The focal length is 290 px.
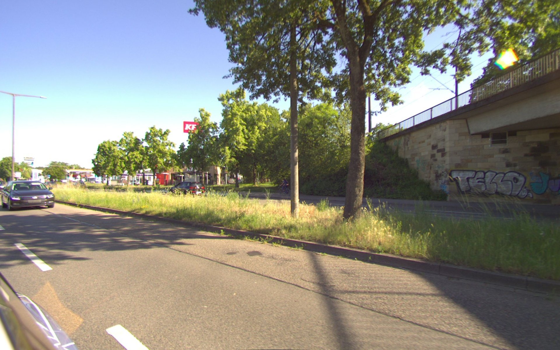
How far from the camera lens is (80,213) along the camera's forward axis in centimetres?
1277

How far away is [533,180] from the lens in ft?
57.3

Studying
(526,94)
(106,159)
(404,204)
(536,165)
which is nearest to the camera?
(404,204)

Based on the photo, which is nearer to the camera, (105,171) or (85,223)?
(85,223)

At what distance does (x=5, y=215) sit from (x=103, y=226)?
7.24 meters

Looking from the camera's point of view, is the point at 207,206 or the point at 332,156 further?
the point at 332,156

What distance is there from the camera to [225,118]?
40339 mm

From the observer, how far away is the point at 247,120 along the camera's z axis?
38727mm

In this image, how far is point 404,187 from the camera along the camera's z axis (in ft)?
76.9

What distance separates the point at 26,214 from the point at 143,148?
4571cm

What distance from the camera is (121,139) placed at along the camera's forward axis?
6272 centimetres

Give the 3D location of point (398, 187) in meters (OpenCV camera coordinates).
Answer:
(10.07, 1.11, 23.92)

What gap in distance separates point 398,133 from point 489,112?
33.1 ft

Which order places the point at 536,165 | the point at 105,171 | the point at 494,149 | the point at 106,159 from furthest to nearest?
the point at 106,159 → the point at 105,171 → the point at 494,149 → the point at 536,165

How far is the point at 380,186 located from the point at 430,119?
6.44 meters

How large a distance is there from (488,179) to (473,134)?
10.1 ft

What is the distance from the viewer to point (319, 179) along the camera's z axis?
29.1 meters

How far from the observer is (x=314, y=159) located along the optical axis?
93.8 feet

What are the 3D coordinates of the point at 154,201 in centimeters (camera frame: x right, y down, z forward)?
(-582, 128, 1400)

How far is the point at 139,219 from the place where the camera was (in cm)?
1081

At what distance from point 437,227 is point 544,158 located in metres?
16.1

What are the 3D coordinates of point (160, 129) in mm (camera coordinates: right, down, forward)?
(-21729, -8165, 54743)

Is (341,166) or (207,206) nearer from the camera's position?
(207,206)
